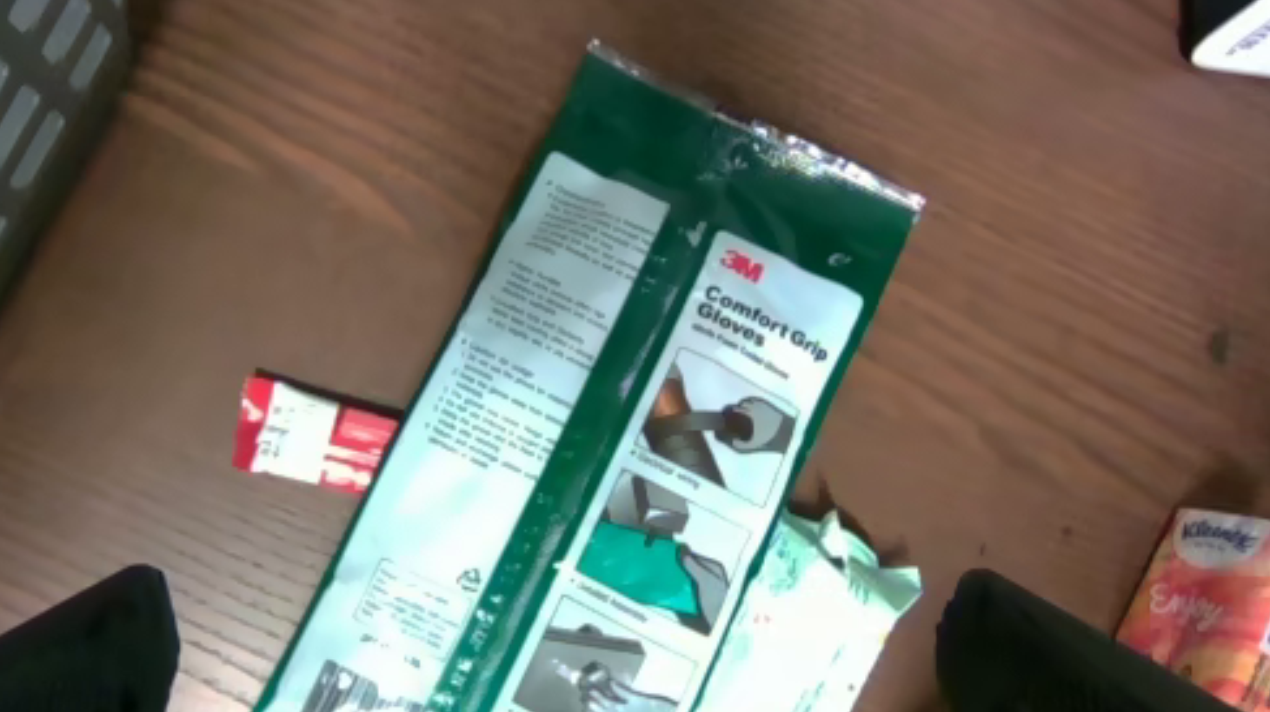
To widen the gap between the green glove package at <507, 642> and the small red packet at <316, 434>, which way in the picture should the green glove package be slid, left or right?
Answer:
right
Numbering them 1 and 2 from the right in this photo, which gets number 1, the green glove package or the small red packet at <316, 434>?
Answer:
the green glove package
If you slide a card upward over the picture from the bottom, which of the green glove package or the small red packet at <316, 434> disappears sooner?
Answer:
the green glove package
